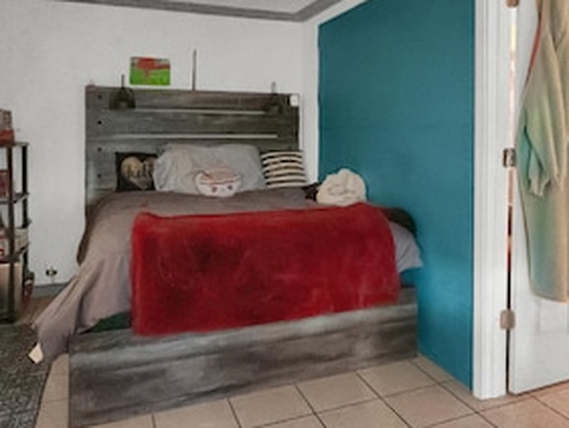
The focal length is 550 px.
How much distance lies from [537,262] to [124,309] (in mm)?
1836

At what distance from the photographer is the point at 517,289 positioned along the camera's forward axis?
244 centimetres

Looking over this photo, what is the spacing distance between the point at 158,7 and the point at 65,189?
1529mm

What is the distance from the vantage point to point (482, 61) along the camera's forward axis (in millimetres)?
2293

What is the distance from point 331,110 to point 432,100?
155 centimetres

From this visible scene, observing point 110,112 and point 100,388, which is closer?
point 100,388

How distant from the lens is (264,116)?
15.5ft

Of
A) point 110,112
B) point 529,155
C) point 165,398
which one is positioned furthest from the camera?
point 110,112

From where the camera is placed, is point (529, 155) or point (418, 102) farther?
point (418, 102)

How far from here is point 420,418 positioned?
7.79ft

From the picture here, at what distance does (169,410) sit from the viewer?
2692 mm

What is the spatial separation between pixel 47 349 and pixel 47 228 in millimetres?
2092

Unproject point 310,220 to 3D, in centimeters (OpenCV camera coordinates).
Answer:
(16, 2, 283)

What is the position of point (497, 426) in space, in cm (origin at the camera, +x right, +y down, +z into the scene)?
(89, 88, 226)

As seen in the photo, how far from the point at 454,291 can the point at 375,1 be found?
1863 millimetres

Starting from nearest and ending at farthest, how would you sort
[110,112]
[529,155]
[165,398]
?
1. [529,155]
2. [165,398]
3. [110,112]

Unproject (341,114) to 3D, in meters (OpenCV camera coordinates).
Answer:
(0.44, -0.74, 4.05)

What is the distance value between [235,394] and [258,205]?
1.14 metres

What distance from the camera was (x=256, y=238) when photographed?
8.82 ft

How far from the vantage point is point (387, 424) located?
236 cm

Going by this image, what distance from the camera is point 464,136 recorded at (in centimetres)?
249

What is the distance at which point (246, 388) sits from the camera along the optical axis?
9.12 ft

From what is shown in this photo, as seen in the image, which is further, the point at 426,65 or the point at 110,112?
the point at 110,112
